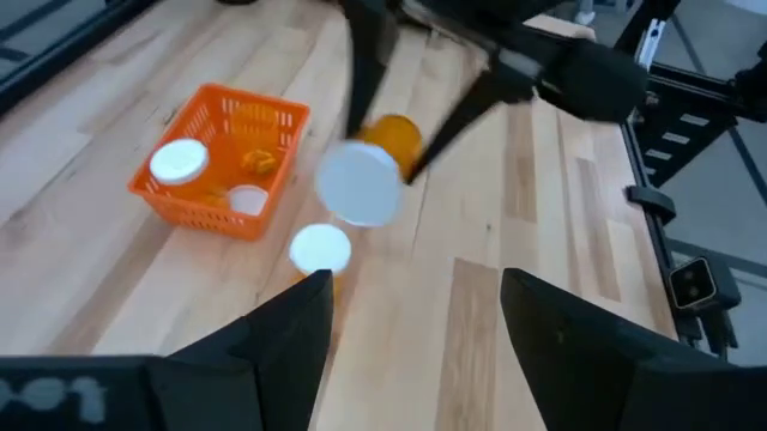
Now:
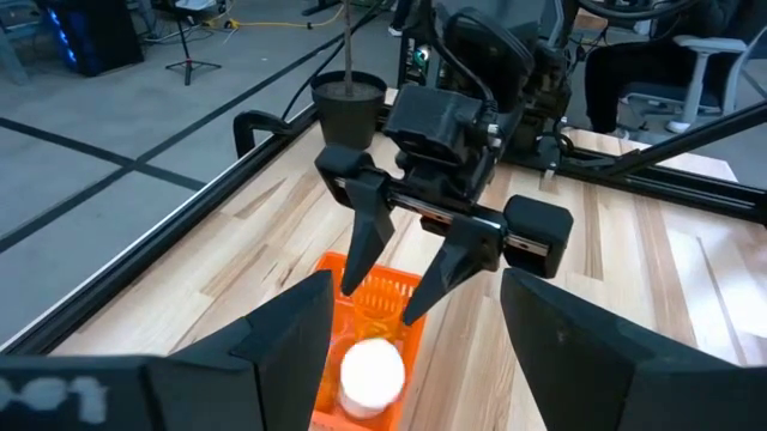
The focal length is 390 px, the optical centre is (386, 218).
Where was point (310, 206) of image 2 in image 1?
[193, 56]
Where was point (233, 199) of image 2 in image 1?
[104, 47]
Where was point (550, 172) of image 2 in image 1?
[437, 31]
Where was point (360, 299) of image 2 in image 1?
[244, 132]
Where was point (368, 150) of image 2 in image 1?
[256, 5]
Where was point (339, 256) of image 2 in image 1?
[219, 87]
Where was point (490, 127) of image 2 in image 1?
out of view
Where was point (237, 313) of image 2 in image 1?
[121, 149]
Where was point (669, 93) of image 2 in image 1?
out of view
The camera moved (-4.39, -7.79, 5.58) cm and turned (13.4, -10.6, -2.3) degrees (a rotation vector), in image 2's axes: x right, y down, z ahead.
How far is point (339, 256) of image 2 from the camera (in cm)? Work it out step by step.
In image 1: (219, 87)
Lens distortion: small
With the camera's turn undone = (219, 87) rotated by (-13.4, 10.6, 2.3) degrees = (308, 183)
Shift in y = 183 − 256 = -73 px
Pixels from centre = 183 − 218 = -35 px
Depth = (focal length × move down − pixels from centre × move ahead) ÷ shift = (390 × (-7.79) − (-35) × 5.58) ÷ (-73) = (-3038.1 − (-195.3)) ÷ (-73) = -2842.8 ÷ (-73) = 38.9 cm
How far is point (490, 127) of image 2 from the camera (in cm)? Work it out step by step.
In image 1: out of view, so can't triangulate
Depth ≈ 22.9 cm
